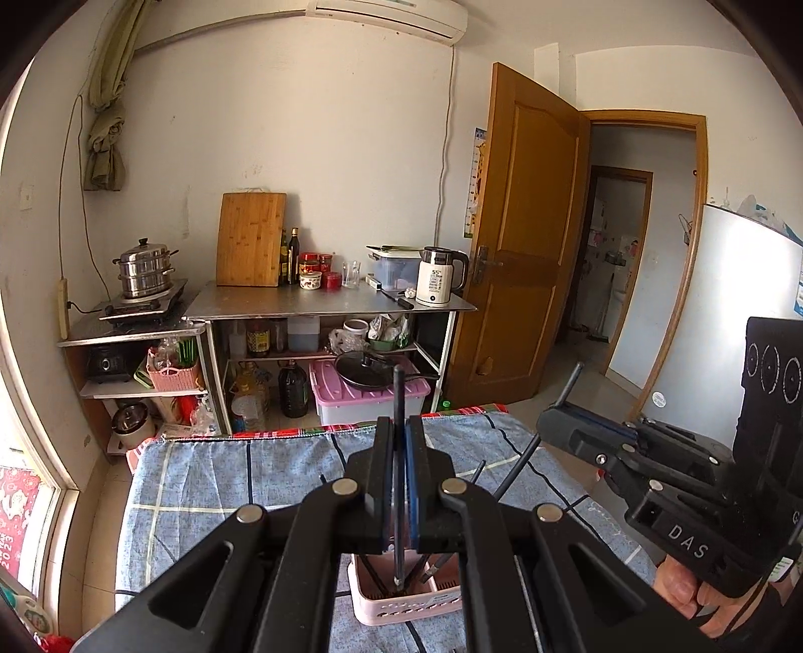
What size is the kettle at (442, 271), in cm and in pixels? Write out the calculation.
Actual span ~ 23.9 cm
Edges: (440, 305), (445, 248)
Apparent span = sqrt((445 - 440)**2 + (305 - 248)**2) = 57 px
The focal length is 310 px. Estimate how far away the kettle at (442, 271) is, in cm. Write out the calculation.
Depth = focal length * actual span / apparent span = 310 * 23.9 / 57 = 130.0 cm
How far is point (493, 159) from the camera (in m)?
1.18
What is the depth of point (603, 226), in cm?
286.1
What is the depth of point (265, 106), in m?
1.02
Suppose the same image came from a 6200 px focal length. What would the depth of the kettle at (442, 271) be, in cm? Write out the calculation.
Depth = focal length * actual span / apparent span = 6200 * 23.9 / 57 = 2599.6 cm
